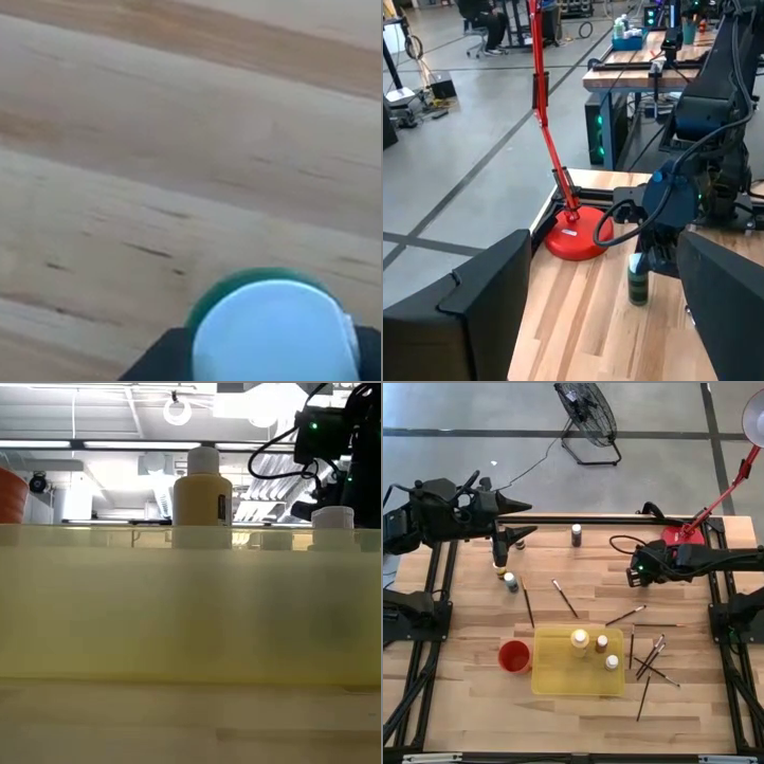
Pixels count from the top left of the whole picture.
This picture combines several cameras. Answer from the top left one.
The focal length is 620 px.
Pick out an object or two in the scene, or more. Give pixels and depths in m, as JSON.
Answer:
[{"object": "white cap", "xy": [275, 368], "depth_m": 0.092}]

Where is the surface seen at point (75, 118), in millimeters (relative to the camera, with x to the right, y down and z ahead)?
(-38, -23, 208)

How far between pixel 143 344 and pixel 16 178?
69 mm

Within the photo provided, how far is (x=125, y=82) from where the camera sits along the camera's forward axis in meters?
0.209

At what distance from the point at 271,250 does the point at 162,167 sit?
4.5cm

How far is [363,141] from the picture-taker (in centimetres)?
20.1

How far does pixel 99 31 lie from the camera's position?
0.213 metres

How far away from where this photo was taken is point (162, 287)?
19.6 centimetres

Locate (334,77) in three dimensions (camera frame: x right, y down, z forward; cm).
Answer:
(4.8, -3.7, 20.5)

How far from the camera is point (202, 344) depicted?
9.4cm

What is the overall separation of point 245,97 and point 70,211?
0.068 meters

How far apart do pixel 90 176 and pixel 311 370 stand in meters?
0.128

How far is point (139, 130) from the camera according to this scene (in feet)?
0.676

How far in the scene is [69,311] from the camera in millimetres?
197

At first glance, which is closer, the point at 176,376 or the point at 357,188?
the point at 176,376

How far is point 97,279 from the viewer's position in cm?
19.8

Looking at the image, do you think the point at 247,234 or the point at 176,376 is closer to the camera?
the point at 176,376
